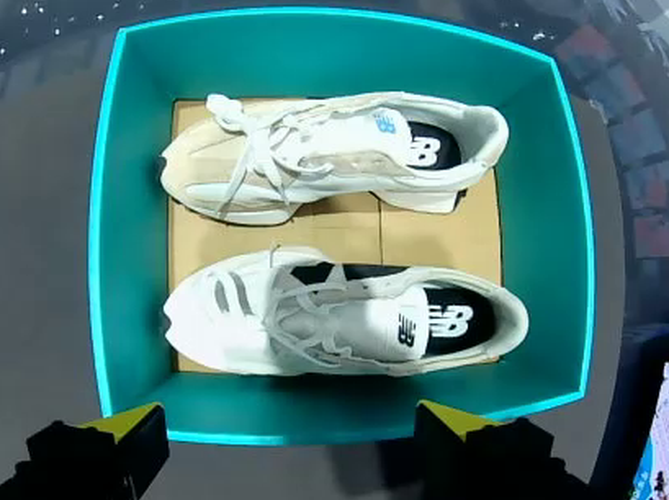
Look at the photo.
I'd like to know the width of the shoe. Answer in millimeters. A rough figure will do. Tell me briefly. Side to side, the width of the shoe is about 79 mm.
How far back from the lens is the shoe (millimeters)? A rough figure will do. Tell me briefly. From the viewpoint of this photo, the shoe is 236 mm away.
